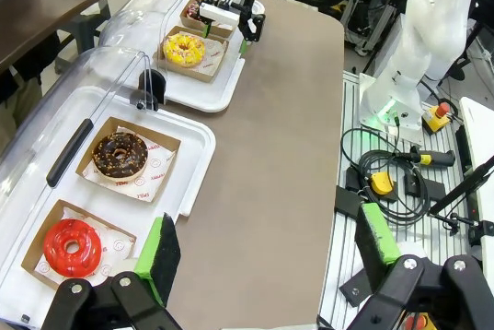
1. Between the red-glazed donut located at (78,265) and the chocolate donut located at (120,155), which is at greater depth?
chocolate donut
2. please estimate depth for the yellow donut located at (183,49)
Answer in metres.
0.732
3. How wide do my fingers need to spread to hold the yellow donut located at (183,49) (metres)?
0.095
